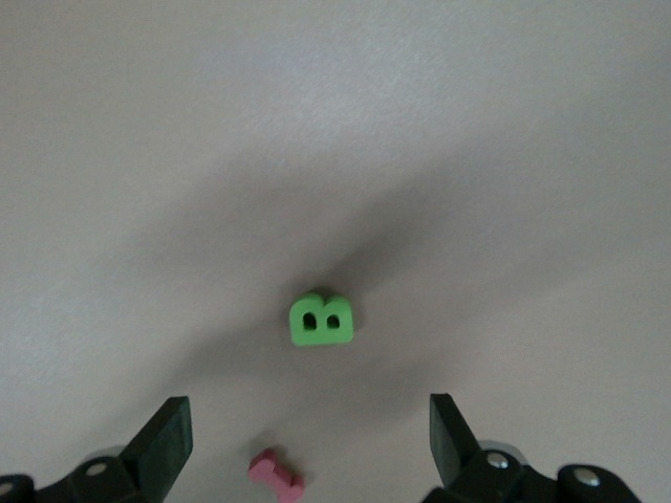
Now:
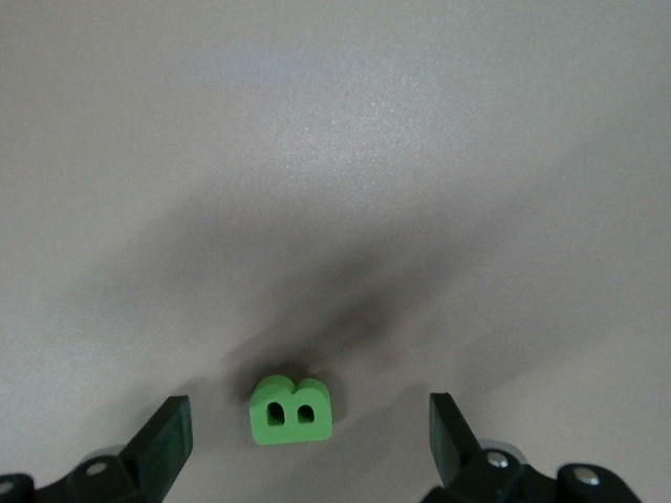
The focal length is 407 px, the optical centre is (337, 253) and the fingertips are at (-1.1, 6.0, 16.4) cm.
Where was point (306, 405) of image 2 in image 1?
[333, 315]
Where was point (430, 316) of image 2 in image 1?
[436, 247]
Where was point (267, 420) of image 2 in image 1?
[303, 326]
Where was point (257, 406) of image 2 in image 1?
[295, 315]
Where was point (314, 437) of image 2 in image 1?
[339, 340]
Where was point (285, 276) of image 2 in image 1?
[314, 220]
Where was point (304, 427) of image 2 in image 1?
[331, 332]
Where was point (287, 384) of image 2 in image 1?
[319, 298]
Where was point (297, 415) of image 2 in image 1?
[326, 323]
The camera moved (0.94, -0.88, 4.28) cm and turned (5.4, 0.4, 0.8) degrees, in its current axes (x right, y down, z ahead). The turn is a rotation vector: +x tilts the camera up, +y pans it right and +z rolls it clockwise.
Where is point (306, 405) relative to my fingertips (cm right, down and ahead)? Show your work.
Match in image 1: (333, 315)
Lens distortion: small
With the camera's turn undone = (333, 315) rotated by (-5.4, -0.4, -0.8) degrees = (331, 355)
Parallax in y = 355 - 405 = -50 px
Pixels from centre = 355 - 253 = 102 px
Depth = (focal length * move down - pixels from centre * move ahead) / parallax = (407 * (-0.88) - 102 * 4.28) / (-50) = (-358.16 - 436.56) / (-50) = -794.72 / (-50) = 15.9 cm
Right of the camera = (x - centre x) * depth / focal length = (306 - 337) * 15.9 / 407 = -1.2 cm
Down from the camera = (y - centre y) * depth / focal length = (405 - 253) * 15.9 / 407 = 5.9 cm
Offset = (right, down, depth) - fingertips = (-1.2, 5.9, 15.9) - (-1.1, 6.0, 16.4) = (-0.1, -0.1, -0.5) cm
Between the fingers? yes
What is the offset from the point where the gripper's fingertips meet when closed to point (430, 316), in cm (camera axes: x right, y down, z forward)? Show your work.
Match in image 1: (436, 247)
Lens distortion: small
With the camera's turn undone = (436, 247) rotated by (-5.4, -0.4, -0.8) degrees = (433, 284)
Parallax in y = 284 - 316 = -32 px
Pixels from centre = 284 - 253 = 31 px
Depth = (focal length * move down - pixels from centre * move ahead) / parallax = (407 * (-0.88) - 31 * 4.28) / (-32) = (-358.16 - 132.68) / (-32) = -490.84 / (-32) = 15.3 cm
Right of the camera = (x - centre x) * depth / focal length = (430 - 337) * 15.3 / 407 = 3.5 cm
Down from the camera = (y - centre y) * depth / focal length = (316 - 253) * 15.3 / 407 = 2.4 cm
Offset = (right, down, depth) - fingertips = (3.5, 2.4, 15.3) - (-1.1, 6.0, 16.4) = (4.6, -3.6, -1.1) cm
Between the fingers? no
